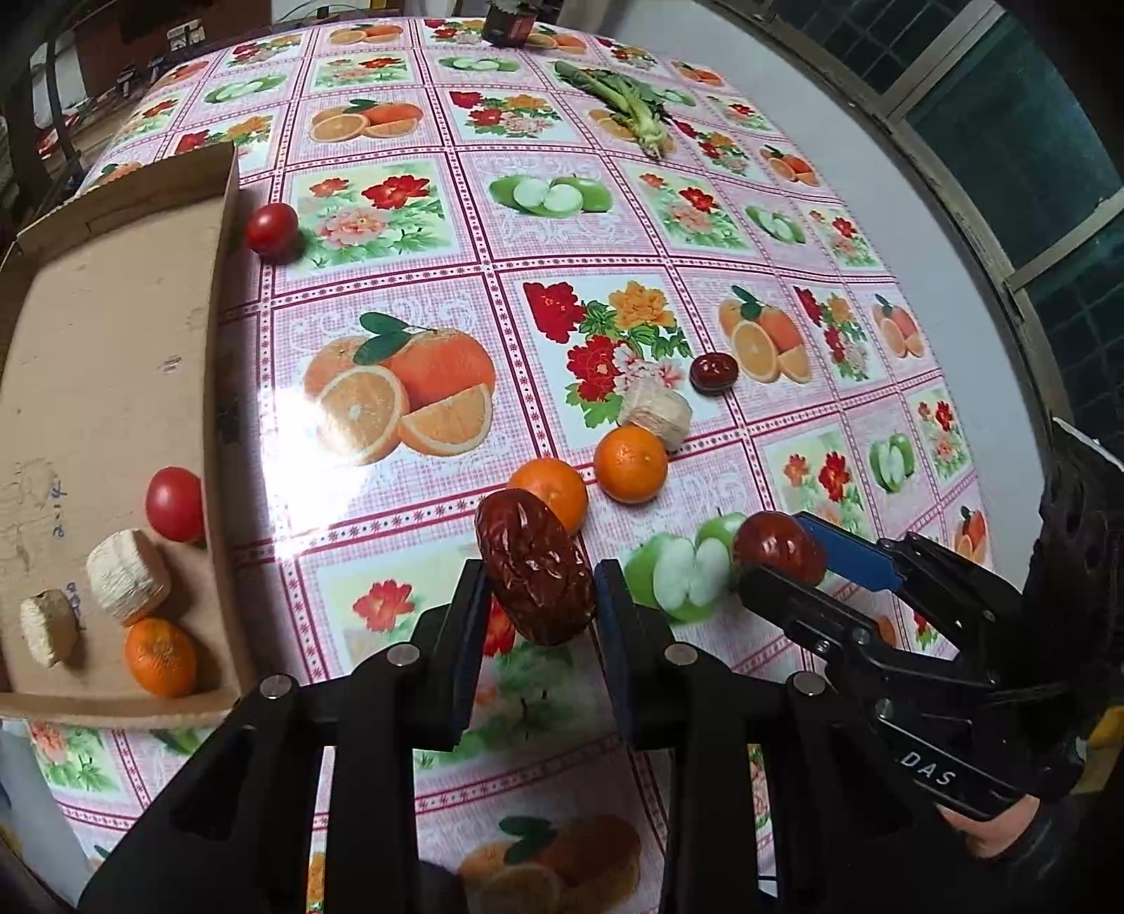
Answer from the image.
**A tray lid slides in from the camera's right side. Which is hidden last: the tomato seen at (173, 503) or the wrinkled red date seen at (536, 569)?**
The tomato.

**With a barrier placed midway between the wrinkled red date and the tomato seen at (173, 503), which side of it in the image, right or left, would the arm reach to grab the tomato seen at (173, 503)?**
Left.

